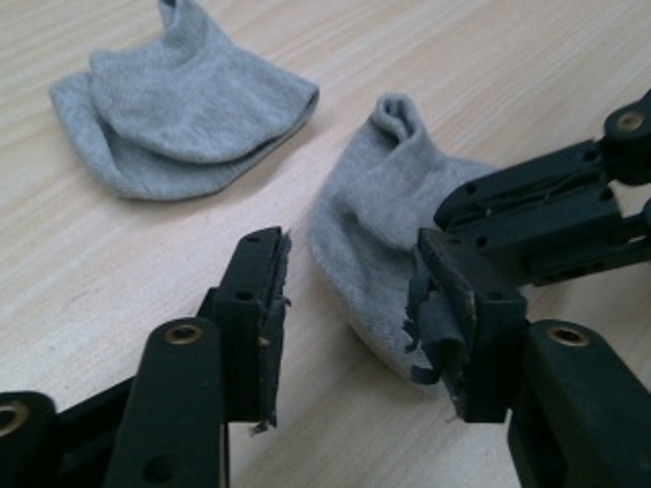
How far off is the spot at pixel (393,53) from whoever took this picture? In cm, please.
20.5 centimetres
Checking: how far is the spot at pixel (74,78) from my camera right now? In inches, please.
6.4 inches
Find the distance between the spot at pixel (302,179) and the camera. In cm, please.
16.6 centimetres
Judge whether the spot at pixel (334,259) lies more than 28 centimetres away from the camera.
no
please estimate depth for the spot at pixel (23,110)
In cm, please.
17.1 centimetres
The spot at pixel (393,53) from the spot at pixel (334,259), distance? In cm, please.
12.3 centimetres
